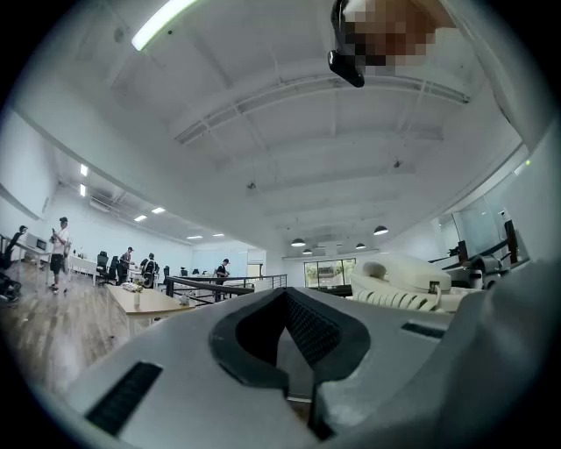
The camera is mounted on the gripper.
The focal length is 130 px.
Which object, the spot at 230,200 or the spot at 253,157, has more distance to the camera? The spot at 230,200 lies farther out.
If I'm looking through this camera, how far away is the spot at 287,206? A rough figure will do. Maybe 17 feet.
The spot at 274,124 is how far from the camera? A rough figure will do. About 7 feet from the camera.
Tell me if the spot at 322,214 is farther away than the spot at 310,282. no
